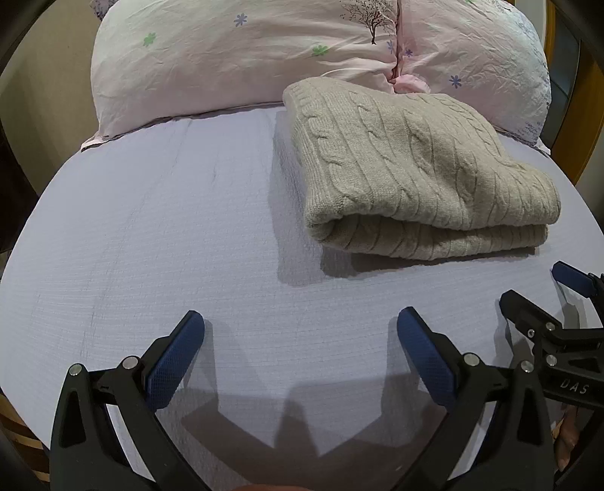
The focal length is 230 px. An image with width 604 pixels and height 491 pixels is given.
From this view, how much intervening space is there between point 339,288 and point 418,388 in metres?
0.081

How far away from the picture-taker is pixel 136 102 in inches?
9.95

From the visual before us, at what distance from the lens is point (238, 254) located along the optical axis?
0.502 feet

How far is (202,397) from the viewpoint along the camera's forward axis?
3.89 inches

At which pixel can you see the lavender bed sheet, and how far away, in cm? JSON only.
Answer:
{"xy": [157, 235], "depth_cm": 16.0}

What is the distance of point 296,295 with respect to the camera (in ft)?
0.453

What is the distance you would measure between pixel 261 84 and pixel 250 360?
348mm

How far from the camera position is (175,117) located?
0.983 feet

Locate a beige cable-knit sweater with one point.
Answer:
[411,166]

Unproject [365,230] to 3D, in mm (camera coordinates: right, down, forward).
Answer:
(34, -9, 123)

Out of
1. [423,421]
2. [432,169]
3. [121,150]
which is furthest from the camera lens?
[121,150]

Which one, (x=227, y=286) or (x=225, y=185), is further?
(x=225, y=185)

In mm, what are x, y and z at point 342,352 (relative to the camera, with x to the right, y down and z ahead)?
(21, 59, 119)

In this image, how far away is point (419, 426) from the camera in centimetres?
8.9

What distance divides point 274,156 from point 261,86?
166mm

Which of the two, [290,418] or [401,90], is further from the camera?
[401,90]

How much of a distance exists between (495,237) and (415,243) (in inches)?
3.63

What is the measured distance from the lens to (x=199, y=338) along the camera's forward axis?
109mm

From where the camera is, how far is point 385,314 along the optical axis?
13.2 centimetres
